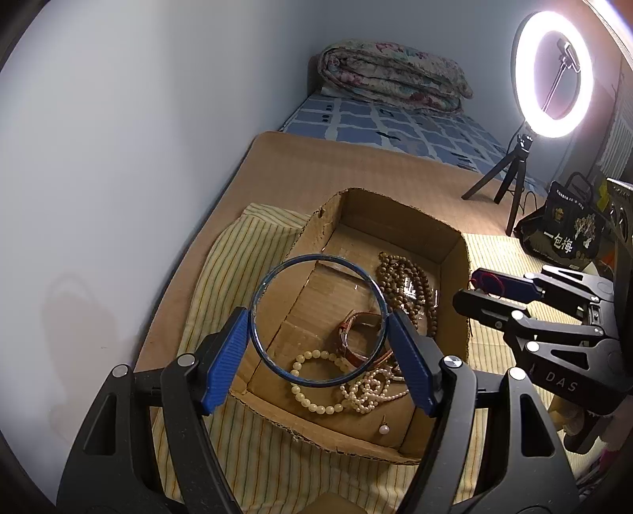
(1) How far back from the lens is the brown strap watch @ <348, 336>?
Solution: 0.227 meters.
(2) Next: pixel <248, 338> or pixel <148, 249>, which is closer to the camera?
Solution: Pixel <248, 338>.
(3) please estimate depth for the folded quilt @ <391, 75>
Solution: 0.848 meters.
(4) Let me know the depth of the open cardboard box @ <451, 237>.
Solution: 0.269 meters.
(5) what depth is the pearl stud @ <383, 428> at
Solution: 0.164 meters.
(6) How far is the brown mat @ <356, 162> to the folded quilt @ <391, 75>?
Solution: 0.742 meters.
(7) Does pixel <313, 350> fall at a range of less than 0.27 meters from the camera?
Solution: Yes.
